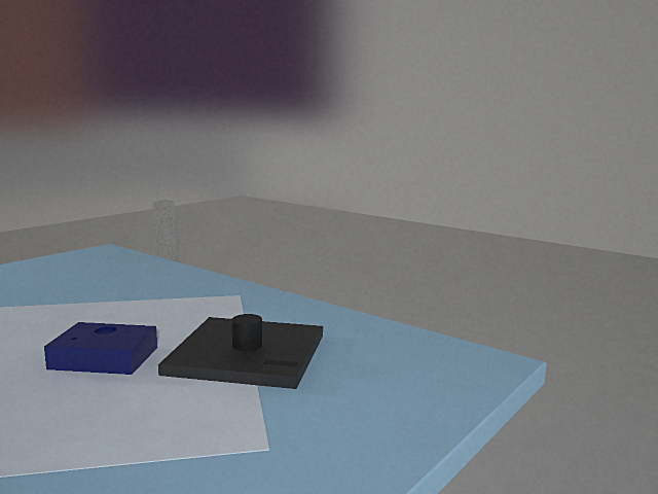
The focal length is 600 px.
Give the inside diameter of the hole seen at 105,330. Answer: about 2.4 centimeters
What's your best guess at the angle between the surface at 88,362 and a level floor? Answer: about 90°
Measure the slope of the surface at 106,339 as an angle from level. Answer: about 3°
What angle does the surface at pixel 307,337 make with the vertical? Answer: about 90°
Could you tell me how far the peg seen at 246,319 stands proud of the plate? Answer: about 3.2 centimeters
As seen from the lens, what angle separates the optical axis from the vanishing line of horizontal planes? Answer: about 14°
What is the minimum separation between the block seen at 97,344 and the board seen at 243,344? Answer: about 2.9 centimeters
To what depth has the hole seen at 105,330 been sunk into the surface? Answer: about 0.4 centimeters
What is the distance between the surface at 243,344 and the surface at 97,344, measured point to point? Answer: about 15.6 centimeters
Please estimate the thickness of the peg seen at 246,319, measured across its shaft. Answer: about 3.4 centimeters
